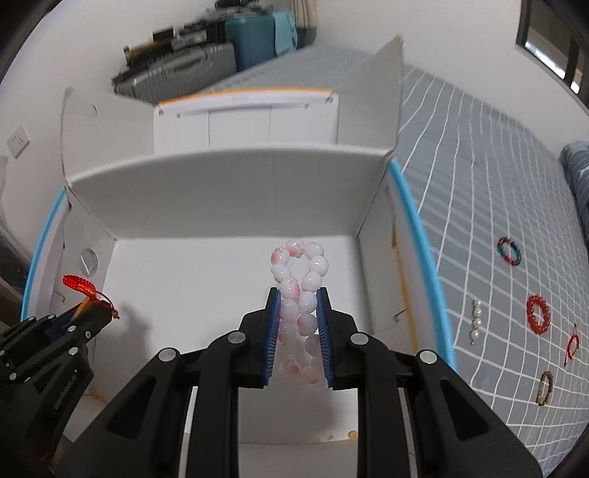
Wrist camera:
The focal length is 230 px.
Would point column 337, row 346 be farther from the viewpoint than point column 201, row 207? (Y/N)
N
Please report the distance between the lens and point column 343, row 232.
Estimated at 25 cm.
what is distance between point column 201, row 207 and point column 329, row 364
My estimate is 19 cm.
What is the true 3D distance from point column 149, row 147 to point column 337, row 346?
approx 44 cm
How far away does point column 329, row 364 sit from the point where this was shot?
It's 7 cm away.
